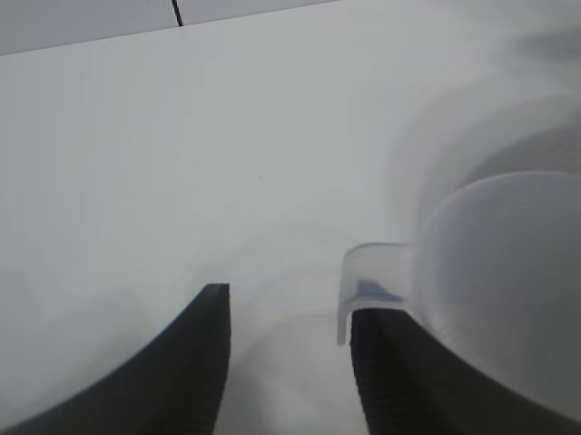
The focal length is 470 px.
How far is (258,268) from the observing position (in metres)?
0.216

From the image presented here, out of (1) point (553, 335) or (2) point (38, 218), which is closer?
(1) point (553, 335)

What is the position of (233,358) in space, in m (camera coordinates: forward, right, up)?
(0.189, -0.025, -0.061)

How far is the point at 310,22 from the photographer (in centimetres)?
36.8

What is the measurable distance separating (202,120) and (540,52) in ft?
0.736

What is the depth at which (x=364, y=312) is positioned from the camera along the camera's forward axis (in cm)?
10.7

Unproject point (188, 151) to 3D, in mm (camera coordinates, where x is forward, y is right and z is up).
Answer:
(276, -63, 32)

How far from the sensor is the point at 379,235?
22.1cm

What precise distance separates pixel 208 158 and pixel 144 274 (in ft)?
0.265

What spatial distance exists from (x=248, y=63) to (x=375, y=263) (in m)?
0.191

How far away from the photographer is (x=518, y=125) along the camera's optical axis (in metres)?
0.262

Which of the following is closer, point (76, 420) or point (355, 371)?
point (76, 420)

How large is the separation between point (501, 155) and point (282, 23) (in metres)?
0.207

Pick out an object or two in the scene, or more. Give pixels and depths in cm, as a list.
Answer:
- scoop (508,271): 20.1 cm

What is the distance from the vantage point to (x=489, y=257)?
8.13 inches

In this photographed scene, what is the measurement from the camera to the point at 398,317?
3.90 inches

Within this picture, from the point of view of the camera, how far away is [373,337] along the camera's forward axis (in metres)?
0.099

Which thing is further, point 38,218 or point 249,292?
point 38,218
